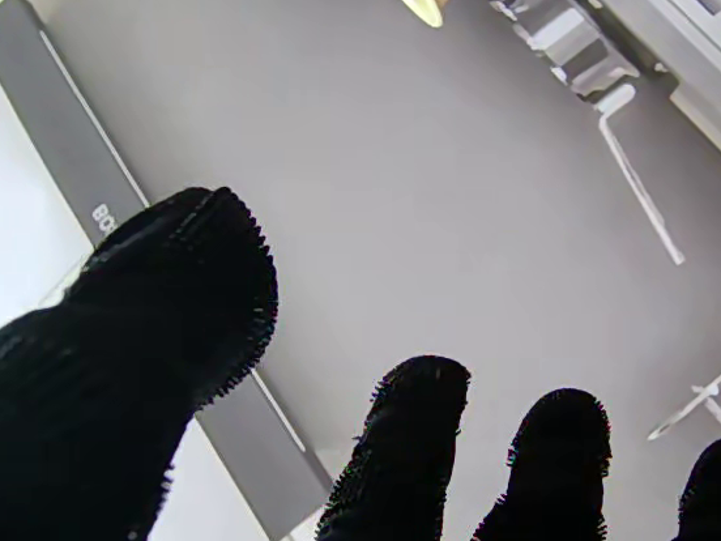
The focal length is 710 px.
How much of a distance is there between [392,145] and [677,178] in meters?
0.194

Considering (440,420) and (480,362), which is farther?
(480,362)

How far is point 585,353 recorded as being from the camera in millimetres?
421

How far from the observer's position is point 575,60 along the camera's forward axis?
1.542ft

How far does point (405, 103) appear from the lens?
1.669 feet

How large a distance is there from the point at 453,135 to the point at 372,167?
61 millimetres

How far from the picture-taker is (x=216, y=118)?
55.9 cm

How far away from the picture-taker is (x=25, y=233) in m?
0.591

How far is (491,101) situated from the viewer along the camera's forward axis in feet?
1.596

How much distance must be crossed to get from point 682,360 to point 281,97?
0.338 metres

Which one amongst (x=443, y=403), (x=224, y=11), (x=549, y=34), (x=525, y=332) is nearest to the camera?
(x=443, y=403)

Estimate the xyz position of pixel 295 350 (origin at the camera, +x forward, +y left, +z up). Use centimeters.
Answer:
(49.0, 4.0, -5.4)

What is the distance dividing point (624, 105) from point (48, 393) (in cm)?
45.3

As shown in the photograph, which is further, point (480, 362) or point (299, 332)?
point (299, 332)

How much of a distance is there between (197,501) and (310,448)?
3.24 inches

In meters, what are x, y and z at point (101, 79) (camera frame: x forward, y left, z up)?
(0.603, 0.199, 0.150)

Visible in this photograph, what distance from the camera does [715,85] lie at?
434 millimetres

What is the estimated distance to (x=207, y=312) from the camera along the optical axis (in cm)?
7.9

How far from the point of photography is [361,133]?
0.514m

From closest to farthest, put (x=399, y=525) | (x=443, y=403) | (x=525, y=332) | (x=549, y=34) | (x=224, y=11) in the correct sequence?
(x=399, y=525), (x=443, y=403), (x=525, y=332), (x=549, y=34), (x=224, y=11)

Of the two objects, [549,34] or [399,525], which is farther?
[549,34]

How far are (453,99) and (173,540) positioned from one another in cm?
34.6

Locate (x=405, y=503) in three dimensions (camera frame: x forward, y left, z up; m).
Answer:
(0.125, -0.008, -0.041)
